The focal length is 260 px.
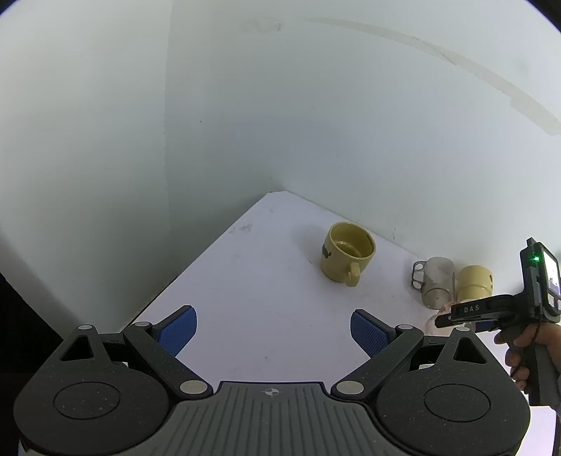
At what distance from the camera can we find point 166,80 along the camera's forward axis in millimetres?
575

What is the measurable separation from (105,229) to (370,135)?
72.6cm

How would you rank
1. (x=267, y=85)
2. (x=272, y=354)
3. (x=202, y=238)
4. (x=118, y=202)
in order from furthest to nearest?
(x=202, y=238) → (x=118, y=202) → (x=267, y=85) → (x=272, y=354)

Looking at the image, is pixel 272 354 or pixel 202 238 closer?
pixel 272 354

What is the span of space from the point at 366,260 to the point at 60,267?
0.741m

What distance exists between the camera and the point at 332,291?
1.463 ft

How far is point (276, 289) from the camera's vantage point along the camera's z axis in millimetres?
430

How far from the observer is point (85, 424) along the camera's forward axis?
0.123 ft

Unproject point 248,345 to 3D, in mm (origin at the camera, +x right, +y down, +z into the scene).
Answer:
(-36, 139, 357)

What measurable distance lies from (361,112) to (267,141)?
22.4 cm

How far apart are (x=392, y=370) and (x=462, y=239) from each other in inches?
21.60

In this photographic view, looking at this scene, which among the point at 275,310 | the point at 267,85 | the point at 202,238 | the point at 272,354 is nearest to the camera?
the point at 272,354

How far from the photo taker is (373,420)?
4.8 cm

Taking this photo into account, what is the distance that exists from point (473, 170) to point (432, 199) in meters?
0.110

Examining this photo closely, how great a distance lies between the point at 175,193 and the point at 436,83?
0.786 meters

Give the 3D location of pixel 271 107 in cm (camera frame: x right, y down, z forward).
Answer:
(-0.6, -30.2, 51.7)

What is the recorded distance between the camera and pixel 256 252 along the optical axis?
18.68 inches

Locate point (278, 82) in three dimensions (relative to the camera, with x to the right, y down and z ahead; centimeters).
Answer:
(0.8, -34.6, 47.6)

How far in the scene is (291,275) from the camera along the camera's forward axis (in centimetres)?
45.5

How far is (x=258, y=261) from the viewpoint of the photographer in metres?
0.461

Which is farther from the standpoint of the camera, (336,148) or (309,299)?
(336,148)

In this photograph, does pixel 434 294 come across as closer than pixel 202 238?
Yes

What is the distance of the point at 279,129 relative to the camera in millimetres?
539
